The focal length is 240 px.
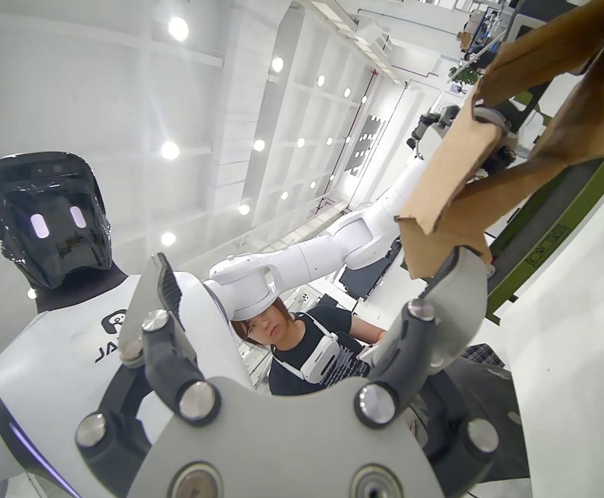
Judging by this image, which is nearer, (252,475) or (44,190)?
(252,475)

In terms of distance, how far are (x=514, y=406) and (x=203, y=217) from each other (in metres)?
4.95

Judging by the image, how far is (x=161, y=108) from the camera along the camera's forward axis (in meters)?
3.25

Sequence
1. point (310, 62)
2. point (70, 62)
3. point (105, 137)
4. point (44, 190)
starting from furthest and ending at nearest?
point (310, 62), point (105, 137), point (70, 62), point (44, 190)

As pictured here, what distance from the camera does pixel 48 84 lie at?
2258 mm

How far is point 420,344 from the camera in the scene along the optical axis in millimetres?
72

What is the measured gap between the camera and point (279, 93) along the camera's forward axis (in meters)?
4.30

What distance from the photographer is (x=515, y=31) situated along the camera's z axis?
0.16 metres

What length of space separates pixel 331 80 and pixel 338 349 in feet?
19.72

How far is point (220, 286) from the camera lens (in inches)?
18.16

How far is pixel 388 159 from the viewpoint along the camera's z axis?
643.3cm

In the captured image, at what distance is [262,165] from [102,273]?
192.74 inches

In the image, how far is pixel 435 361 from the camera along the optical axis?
79 millimetres

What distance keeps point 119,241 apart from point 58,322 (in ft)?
14.83

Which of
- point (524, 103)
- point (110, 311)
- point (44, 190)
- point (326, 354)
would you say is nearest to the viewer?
point (524, 103)

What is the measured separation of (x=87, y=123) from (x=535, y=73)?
4.18 metres

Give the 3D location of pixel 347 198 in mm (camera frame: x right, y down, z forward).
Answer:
(1304, -1530, 7199)

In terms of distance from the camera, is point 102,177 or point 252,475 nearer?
point 252,475

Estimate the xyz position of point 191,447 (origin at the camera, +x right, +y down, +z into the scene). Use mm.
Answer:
(-25, 44, 51)

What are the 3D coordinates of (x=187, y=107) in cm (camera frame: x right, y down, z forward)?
(-180.0, -220.0, 348.9)

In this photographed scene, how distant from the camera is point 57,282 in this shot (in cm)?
34.1

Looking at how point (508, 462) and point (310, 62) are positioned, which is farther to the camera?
point (310, 62)

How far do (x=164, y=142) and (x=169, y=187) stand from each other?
0.76 meters
